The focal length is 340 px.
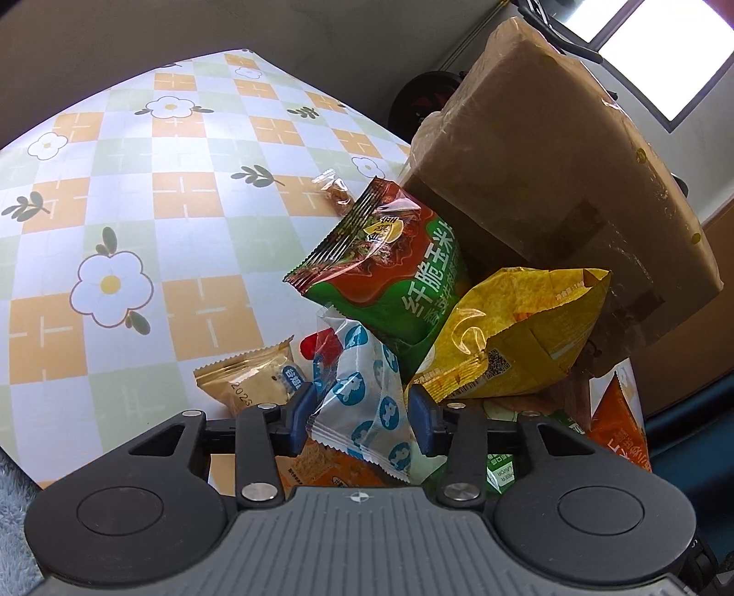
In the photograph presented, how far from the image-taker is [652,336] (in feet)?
0.87

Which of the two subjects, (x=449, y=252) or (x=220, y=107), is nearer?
(x=449, y=252)

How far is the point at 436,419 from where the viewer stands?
101 millimetres

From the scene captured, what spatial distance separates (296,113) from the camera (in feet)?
1.19

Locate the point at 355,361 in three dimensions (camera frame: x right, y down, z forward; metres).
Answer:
(-0.003, 0.020, 0.131)

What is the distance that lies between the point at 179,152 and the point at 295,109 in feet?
0.60

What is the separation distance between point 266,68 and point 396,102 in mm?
1007

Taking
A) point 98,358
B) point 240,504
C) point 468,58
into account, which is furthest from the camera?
point 468,58

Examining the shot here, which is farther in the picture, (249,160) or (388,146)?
(388,146)

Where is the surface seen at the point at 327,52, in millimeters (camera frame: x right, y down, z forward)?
(-122, -898, 949)

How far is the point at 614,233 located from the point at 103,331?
0.34 metres

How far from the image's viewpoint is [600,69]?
2.722ft

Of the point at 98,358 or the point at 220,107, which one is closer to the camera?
the point at 98,358

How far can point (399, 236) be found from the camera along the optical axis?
181 millimetres

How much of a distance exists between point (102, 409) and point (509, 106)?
11.23 inches

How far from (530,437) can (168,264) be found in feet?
0.68

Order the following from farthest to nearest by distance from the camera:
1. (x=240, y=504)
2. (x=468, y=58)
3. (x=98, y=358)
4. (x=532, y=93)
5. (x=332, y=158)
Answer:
(x=468, y=58)
(x=332, y=158)
(x=532, y=93)
(x=98, y=358)
(x=240, y=504)

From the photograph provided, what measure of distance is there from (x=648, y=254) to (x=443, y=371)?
0.21 meters

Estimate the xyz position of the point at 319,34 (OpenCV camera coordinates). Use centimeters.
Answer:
(-14.4, -91.5, 86.8)

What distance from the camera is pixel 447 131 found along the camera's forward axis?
0.20 m

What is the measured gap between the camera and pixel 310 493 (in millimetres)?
60

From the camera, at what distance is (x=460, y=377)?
0.15 metres

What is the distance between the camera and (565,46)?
0.58m
